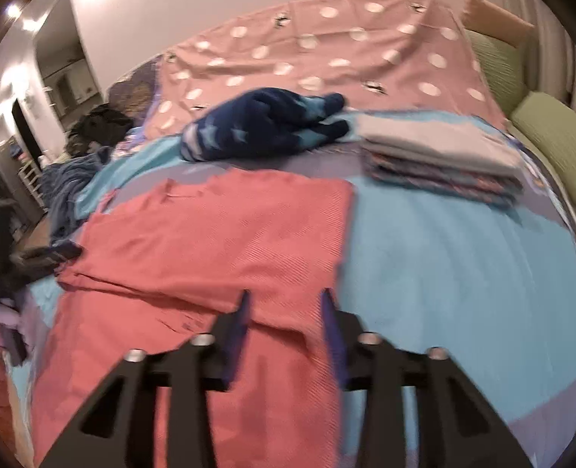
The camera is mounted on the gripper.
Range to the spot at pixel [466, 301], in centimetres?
about 13.5 cm
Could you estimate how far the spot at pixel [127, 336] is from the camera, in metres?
about 0.161 m
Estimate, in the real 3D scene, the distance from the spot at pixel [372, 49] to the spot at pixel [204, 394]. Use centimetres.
about 98.3 cm
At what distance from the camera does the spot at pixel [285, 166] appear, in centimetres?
about 29.2 cm
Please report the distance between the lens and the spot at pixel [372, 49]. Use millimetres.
about 616 mm
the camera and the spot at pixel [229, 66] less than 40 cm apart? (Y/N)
N
